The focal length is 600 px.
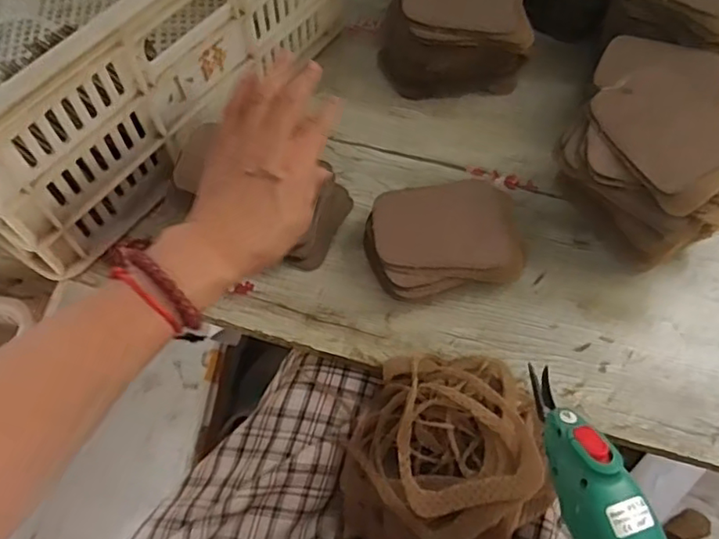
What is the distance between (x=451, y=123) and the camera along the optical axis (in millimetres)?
615

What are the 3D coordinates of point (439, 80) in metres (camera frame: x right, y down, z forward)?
(0.083, -0.197, 0.609)

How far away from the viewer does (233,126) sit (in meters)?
0.412

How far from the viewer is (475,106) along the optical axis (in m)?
0.627

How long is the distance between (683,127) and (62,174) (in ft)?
1.564

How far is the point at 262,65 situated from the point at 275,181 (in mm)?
269

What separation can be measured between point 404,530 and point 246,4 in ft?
1.490

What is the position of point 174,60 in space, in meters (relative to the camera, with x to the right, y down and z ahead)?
(-0.152, -0.173, 0.498)

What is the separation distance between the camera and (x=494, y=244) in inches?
19.33

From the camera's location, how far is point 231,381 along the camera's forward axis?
1.013 metres

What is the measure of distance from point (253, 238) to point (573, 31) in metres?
0.494

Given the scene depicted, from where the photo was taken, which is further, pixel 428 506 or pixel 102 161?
pixel 102 161

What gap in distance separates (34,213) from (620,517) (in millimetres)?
441

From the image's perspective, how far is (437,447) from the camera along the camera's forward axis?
17.11 inches

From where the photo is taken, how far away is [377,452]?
44.3 centimetres

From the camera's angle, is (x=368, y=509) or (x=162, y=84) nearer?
(x=368, y=509)

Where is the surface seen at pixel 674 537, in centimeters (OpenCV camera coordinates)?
(48.8, 41.4, 90.9)

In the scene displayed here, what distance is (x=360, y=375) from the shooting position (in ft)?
1.638

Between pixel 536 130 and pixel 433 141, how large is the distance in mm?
111

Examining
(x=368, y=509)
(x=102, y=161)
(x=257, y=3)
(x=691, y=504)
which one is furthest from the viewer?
(x=691, y=504)

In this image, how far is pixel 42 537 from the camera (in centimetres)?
91.7

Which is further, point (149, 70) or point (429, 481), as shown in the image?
point (149, 70)

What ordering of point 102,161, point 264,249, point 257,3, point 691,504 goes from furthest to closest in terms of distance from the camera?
point 691,504 → point 257,3 → point 102,161 → point 264,249
